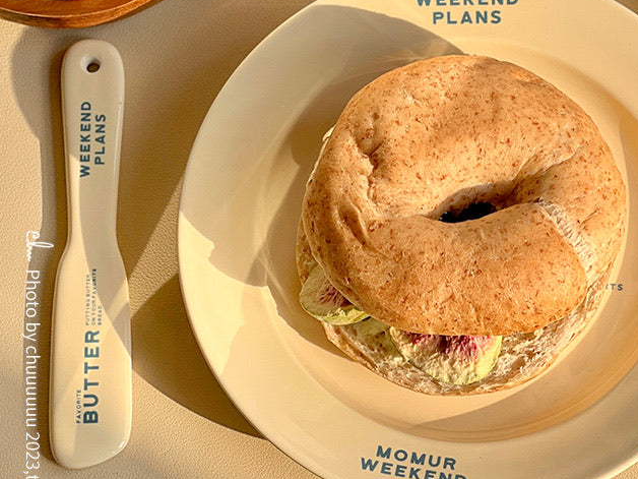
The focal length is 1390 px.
how far away is the bagel sandwich at (460, 226) from the camera in this shot
Answer:
48.3cm
how far away is the white ceramic plate at (630, 325) from the camera in this shot
Answer:
51.9cm
how far away is the ceramic butter knife at (89, 268) from the camera in this shot
Answer:
52.7cm
how far away is the spot at (267, 200) from the camera in this shot
Answer:
53.0cm
